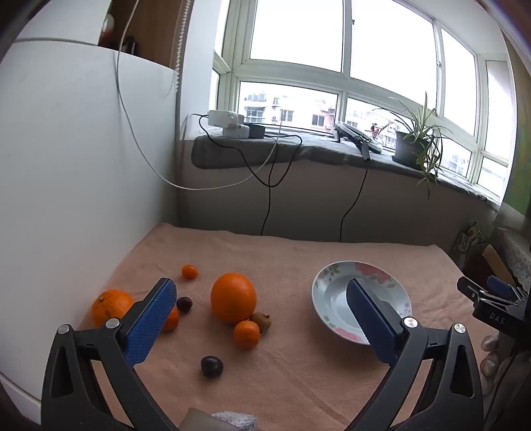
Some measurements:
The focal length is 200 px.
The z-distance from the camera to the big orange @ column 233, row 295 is 0.25 m.
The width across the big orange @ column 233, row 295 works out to 0.06 m.
